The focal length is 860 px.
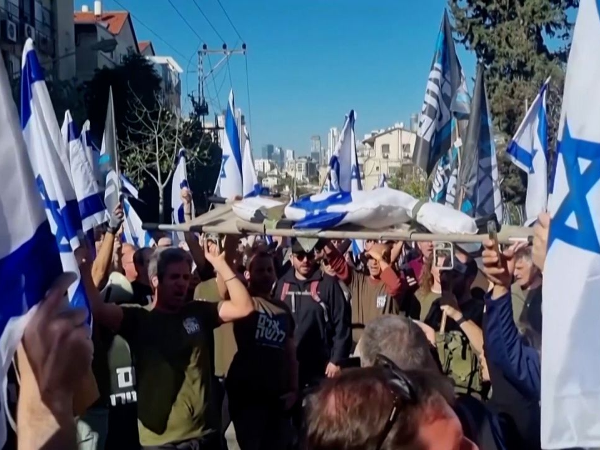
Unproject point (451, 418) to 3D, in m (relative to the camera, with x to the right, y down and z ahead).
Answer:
(0.39, 0.50, 2.20)

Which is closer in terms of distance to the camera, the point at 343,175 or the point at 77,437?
the point at 77,437

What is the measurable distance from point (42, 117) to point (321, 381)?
91.9 inches

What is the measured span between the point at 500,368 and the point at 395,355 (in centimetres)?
45

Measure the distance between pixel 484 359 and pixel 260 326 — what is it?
1510mm

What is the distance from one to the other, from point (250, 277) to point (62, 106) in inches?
1284

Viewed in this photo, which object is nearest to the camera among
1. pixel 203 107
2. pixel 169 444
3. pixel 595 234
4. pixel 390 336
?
pixel 595 234

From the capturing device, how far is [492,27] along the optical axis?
2497cm

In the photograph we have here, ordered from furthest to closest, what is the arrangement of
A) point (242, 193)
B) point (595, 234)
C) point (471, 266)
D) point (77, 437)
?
point (242, 193), point (471, 266), point (595, 234), point (77, 437)

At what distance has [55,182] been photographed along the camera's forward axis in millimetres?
3773

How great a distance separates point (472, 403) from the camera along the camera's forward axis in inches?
121

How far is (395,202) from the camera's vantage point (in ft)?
12.3

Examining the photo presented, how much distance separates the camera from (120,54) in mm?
72900

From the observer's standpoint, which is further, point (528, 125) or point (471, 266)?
point (528, 125)

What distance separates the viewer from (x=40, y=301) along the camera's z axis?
1891 millimetres

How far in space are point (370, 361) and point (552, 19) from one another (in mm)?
22675

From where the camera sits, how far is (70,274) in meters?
1.97

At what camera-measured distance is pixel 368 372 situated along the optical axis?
2208mm

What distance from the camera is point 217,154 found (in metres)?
48.6

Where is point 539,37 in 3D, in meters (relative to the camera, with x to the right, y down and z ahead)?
(6.94, -5.43, 24.80)

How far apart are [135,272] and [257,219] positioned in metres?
3.04

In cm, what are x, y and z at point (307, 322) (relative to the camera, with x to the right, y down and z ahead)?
(6, 72, 638)

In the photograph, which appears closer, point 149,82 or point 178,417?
point 178,417
